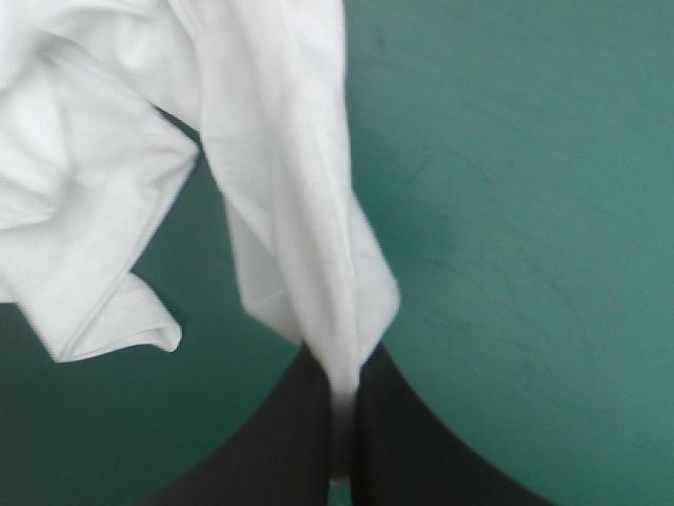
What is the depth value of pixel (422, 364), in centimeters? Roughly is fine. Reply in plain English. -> Pixel (422, 364) appears at a camera distance of 25cm.
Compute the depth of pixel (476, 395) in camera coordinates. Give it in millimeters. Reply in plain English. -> From the viewpoint of this photo, pixel (476, 395) is 250mm away.
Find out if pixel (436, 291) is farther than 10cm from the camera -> Yep.
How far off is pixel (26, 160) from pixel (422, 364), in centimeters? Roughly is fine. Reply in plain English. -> From pixel (422, 364) to pixel (26, 160) it is 19cm.
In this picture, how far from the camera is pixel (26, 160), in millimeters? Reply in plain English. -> In camera coordinates, pixel (26, 160) has a depth of 214mm.
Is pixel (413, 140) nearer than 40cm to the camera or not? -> Yep.
